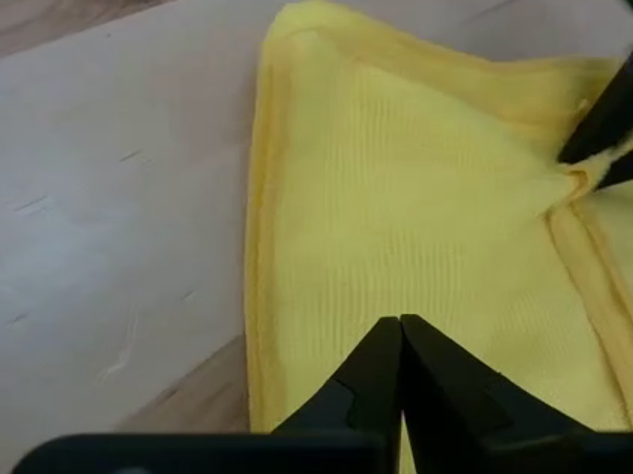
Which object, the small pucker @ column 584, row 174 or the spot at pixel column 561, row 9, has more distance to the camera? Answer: The spot at pixel column 561, row 9 sits farther back.
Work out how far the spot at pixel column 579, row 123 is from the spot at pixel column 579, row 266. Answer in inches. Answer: approx 1.9 inches
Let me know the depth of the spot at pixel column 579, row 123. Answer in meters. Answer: That's 0.158 meters.
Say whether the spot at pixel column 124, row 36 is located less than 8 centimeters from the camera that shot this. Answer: no
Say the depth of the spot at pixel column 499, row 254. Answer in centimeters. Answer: The depth is 14.9 centimeters.
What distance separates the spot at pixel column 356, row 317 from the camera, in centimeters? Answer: Maybe 12.8 centimeters.
